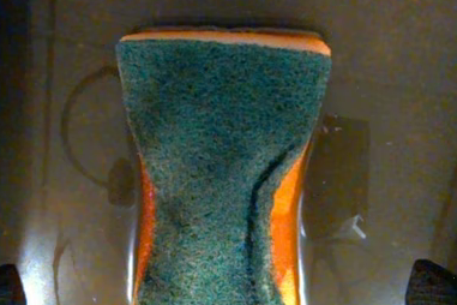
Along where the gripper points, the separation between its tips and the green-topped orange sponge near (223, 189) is 18 mm.
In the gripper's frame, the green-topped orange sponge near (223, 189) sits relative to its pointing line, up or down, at 16 mm up.
